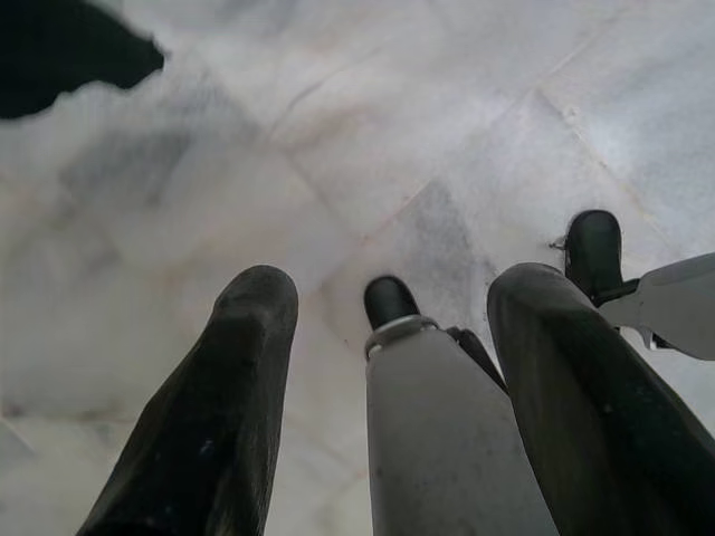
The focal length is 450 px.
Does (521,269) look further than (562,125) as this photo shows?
No

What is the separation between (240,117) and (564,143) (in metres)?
0.435

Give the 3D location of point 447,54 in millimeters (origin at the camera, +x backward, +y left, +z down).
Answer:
(-588, -118, -277)

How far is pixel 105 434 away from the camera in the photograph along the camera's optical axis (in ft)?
2.245

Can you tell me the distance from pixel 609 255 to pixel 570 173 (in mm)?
118

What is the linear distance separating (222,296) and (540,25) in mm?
638

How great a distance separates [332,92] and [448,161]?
181mm

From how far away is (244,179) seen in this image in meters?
0.621

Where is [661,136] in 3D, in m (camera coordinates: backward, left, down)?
(-0.586, -0.400, -0.169)

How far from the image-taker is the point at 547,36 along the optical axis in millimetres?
581

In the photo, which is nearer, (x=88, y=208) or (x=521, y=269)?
(x=521, y=269)

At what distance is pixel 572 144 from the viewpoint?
59.2 cm

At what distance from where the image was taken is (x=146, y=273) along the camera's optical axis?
25.38 inches

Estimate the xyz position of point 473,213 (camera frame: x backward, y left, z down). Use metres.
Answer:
(-0.607, -0.156, -0.070)

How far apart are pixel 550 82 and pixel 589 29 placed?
0.265 ft

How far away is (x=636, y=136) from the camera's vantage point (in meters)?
0.585

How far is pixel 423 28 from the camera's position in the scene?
23.04 inches

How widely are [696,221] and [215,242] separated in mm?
655

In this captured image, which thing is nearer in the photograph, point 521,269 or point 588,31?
point 521,269

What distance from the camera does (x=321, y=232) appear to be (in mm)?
620

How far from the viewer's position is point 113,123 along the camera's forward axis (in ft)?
2.039
